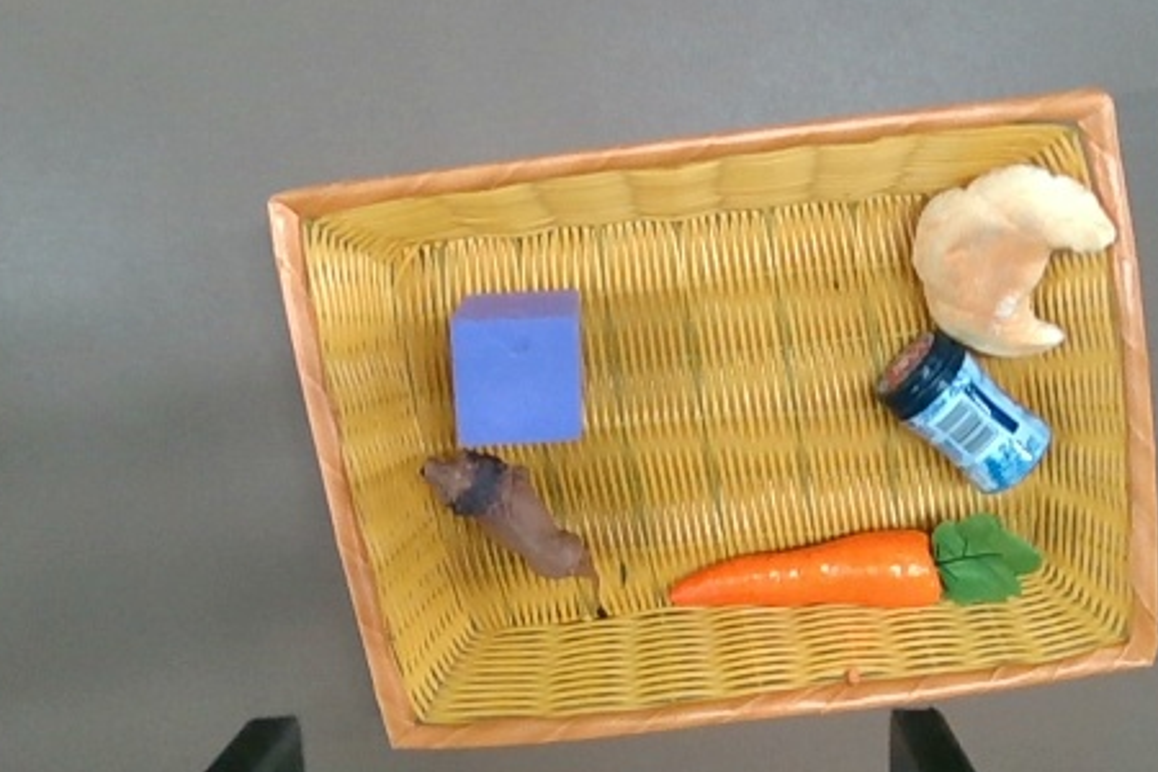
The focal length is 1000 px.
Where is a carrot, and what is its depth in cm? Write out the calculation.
Pixel: (817, 572)
Edge pixels: (698, 569), (937, 569)
Span in the image = 937 - 698 = 239 px
Physical span ≈ 12.6 cm
Distance from the camera = focal length · physical span / span in the image = 1000 · 12.6 / 239 = 52.7 cm
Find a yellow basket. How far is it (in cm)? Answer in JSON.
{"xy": [739, 701], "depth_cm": 50.0}
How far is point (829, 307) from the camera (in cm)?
52.3
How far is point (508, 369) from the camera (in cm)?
47.2
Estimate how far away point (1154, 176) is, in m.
0.518
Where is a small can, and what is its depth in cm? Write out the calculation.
Pixel: (971, 407)
Edge pixels: (900, 354), (1028, 474)
Span in the image = √((1028 - 900)² + (474 - 354)²) = 175 px
Physical span ≈ 8.5 cm
Distance from the camera = focal length · physical span / span in the image = 1000 · 8.5 / 175 = 48.6 cm
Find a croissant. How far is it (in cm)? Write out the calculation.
Pixel: (1010, 245)
Edge pixels: (958, 340), (1047, 171)
Span in the image = √((1047 - 958)² + (340 - 171)²) = 191 px
Physical span ≈ 9.0 cm
Distance from the camera = focal length · physical span / span in the image = 1000 · 9.0 / 191 = 47.1 cm
